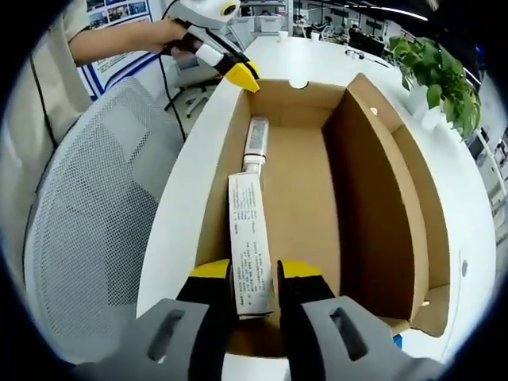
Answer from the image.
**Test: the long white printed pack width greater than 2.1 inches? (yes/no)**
No

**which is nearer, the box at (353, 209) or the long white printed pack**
The long white printed pack

